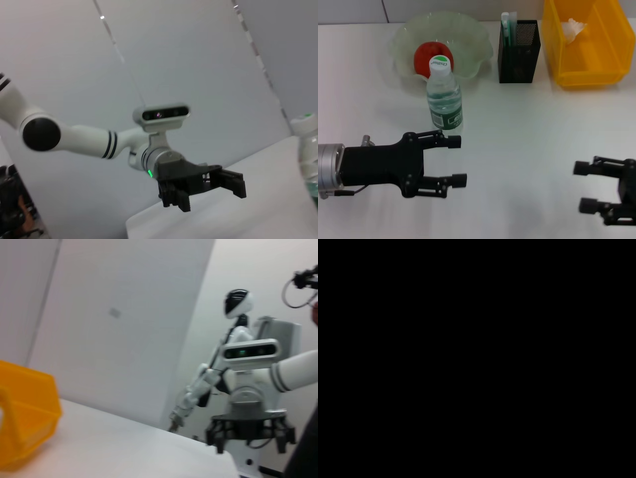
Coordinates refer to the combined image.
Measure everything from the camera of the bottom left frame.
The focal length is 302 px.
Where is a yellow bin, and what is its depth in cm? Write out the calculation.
Pixel: (24, 419)
Opposite edges: (30, 369), (30, 459)
Size in pixels = 459 - 369 = 90 px
Physical size ≈ 14.7 cm
Distance from the camera = focal length * physical size / size in pixels = 302 * 14.7 / 90 = 49.3 cm
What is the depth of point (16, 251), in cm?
64.6
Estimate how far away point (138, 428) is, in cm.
76.1
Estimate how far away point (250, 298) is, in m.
1.91
